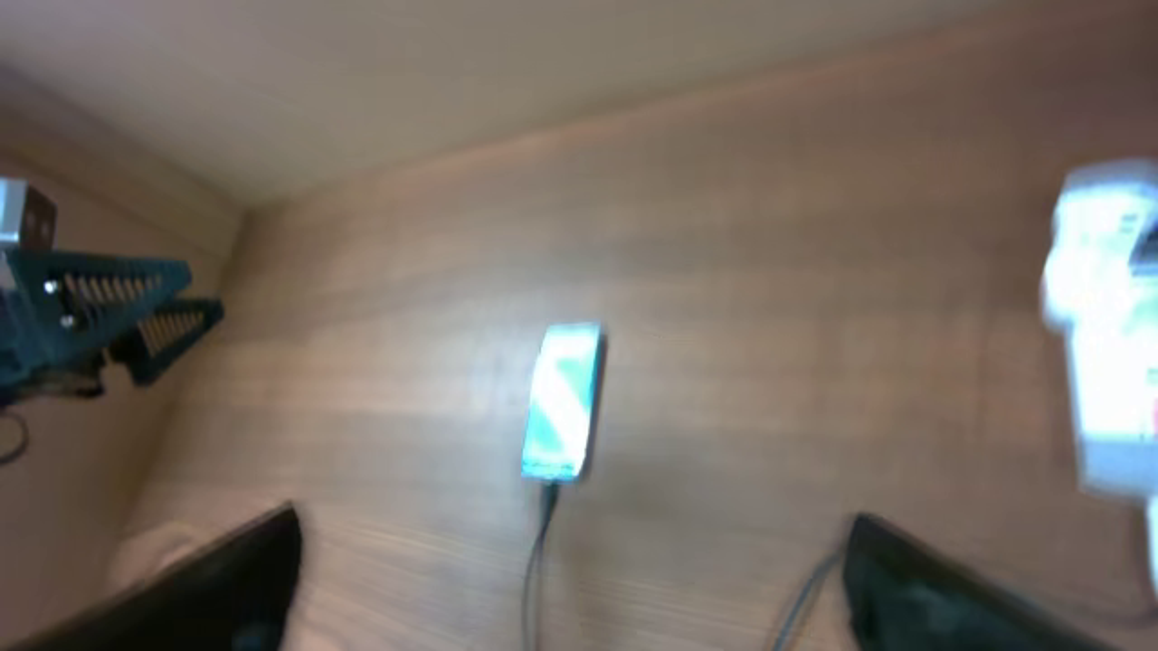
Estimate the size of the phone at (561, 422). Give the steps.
Physical size ≈ 15.8 cm
Edge pixels: (554, 479), (574, 323)
Size in the image = sqrt((574 - 554)^2 + (479 - 323)^2) = 157 px
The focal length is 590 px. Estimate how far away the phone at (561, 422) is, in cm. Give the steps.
Distance = focal length * physical size / size in the image = 590 * 15.8 / 157 = 59.4 cm
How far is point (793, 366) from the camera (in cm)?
48.6
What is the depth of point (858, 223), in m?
0.50
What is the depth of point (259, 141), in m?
0.88
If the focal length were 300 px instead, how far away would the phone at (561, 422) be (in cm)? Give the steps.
Distance = focal length * physical size / size in the image = 300 * 15.8 / 157 = 30.2 cm
